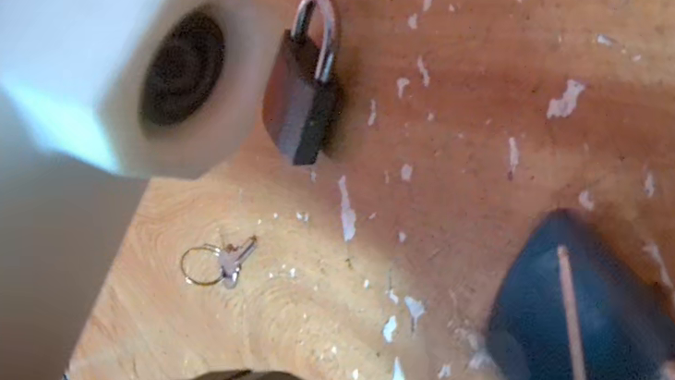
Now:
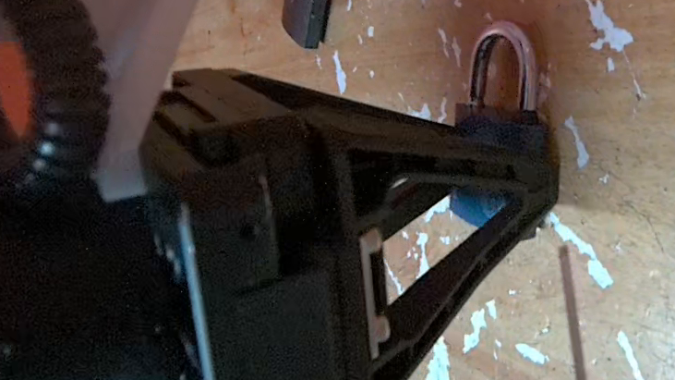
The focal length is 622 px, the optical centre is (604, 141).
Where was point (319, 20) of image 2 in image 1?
[321, 128]
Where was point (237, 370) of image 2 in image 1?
moved
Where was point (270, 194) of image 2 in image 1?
moved
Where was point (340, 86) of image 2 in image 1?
[345, 232]
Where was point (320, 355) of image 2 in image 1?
out of view
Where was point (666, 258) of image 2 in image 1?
out of view
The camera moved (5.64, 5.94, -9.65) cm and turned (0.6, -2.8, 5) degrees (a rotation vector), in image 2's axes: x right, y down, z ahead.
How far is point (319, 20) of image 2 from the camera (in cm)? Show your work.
Match in image 1: (321, 128)
Lens distortion: small, but non-square pixels can throw off triangulation
Depth by eye ≈ 29.8 cm
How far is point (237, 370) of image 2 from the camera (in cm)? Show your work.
Match in image 1: it moved, so can't triangulate
Depth by eye ≈ 11.0 cm
